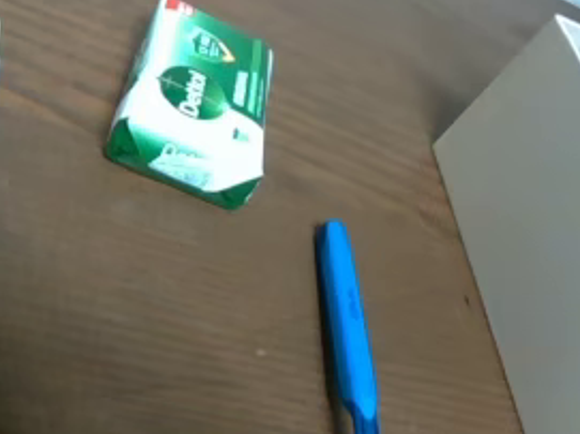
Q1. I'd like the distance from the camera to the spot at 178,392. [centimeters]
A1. 21.7 cm

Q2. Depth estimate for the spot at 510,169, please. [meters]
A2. 0.324 m

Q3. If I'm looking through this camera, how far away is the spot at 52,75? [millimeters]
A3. 276 mm

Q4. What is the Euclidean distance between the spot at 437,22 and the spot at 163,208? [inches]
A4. 11.9 in

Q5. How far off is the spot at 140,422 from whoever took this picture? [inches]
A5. 8.1 in

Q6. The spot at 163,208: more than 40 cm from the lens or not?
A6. no

